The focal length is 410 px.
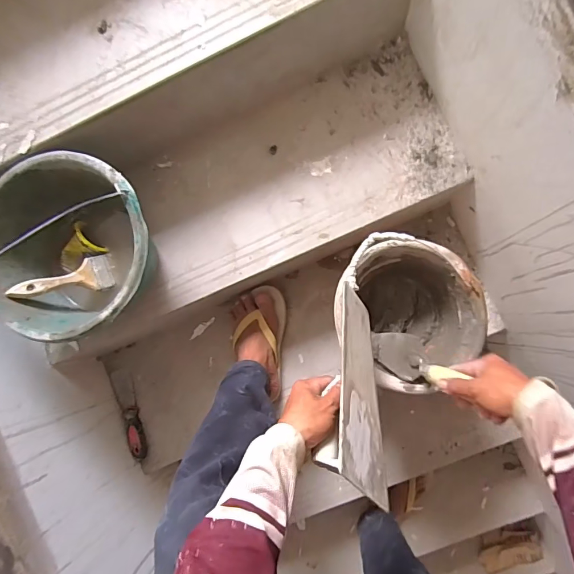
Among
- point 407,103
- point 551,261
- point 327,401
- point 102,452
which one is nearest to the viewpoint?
point 327,401

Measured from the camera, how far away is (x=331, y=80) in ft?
2.424

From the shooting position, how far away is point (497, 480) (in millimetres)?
1133

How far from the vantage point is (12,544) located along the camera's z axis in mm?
535

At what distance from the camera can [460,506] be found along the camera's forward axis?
115.2cm

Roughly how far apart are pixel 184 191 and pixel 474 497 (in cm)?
111.7

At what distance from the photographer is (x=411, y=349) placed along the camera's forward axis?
697 mm

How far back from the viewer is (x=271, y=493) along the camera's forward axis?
40.9 cm

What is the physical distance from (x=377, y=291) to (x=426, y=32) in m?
0.451

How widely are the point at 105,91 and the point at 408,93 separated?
0.496 metres

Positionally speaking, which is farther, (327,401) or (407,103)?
(407,103)

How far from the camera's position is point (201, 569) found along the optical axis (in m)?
0.353

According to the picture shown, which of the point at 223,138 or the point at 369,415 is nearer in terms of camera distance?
the point at 369,415

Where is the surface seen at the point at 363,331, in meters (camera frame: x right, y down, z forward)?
(0.113, 0.066, 0.605)

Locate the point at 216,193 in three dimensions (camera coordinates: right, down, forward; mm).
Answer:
(-131, -172, 752)

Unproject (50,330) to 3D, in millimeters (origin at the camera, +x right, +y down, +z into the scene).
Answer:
(-356, 66, 604)

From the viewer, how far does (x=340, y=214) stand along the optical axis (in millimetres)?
723

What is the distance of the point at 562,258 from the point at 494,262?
0.679 feet

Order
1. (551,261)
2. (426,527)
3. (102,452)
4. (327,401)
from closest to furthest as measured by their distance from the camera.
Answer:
(327,401), (551,261), (102,452), (426,527)

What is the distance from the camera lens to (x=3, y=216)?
611 millimetres

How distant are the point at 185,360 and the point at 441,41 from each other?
0.765m

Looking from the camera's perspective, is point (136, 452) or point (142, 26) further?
point (136, 452)

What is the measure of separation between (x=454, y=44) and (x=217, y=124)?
38.8 centimetres
